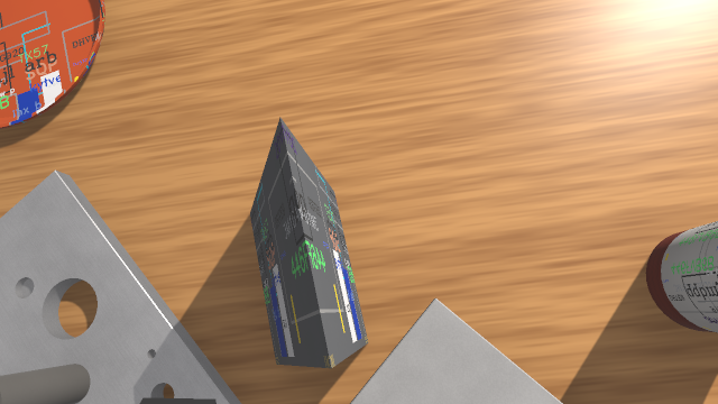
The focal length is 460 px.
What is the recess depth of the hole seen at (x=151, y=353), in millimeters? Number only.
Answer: 6
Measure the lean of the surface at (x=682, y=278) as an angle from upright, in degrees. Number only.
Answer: 0
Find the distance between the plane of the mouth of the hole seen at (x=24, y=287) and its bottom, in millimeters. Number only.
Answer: 4
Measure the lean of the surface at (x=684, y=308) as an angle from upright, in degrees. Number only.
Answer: 0
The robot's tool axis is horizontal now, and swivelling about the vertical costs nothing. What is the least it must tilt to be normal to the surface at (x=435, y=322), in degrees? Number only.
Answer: 90
